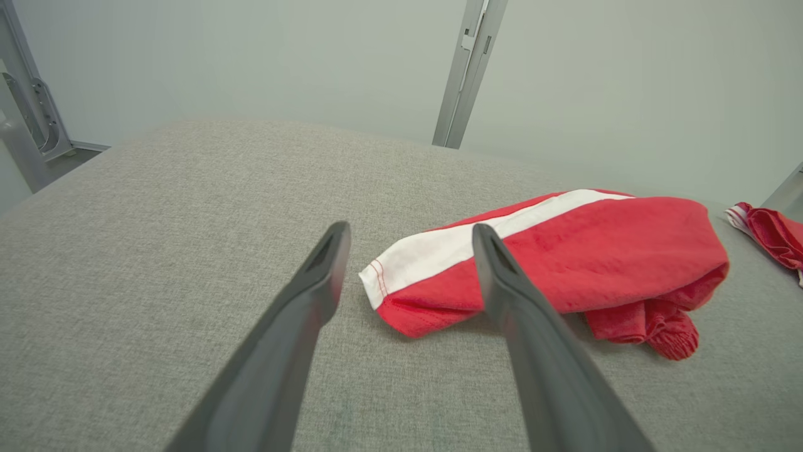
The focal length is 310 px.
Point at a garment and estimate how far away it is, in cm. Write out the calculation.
Position in the image: (620, 255)
Edge pixels: (382, 253), (720, 282)
Size in pixels = sqrt((720 - 382)^2 + (282 - 253)^2) = 339 px
Real size: about 20.7 cm
Depth = focal length * real size / size in pixels = 310 * 20.7 / 339 = 18.9 cm
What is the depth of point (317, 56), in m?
0.659
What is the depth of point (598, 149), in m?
0.759
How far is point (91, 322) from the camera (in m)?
0.164
